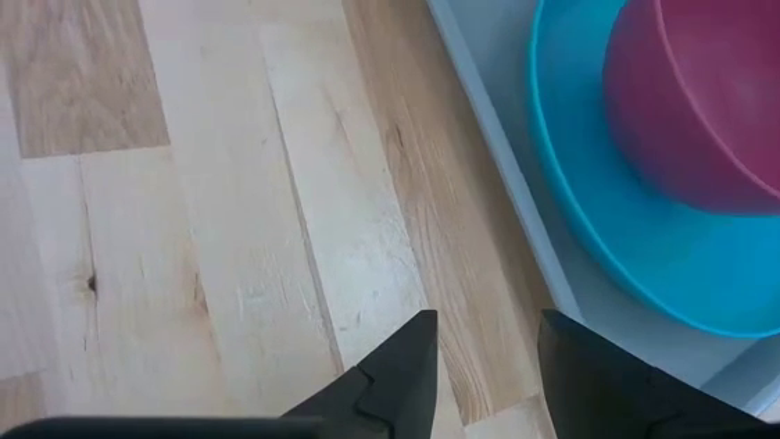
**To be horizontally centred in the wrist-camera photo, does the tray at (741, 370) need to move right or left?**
Left.

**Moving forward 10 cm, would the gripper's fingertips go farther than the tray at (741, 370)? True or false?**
False.

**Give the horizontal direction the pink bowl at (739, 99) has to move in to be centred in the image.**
Left.

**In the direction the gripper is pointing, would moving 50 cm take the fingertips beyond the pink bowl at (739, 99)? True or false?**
True.

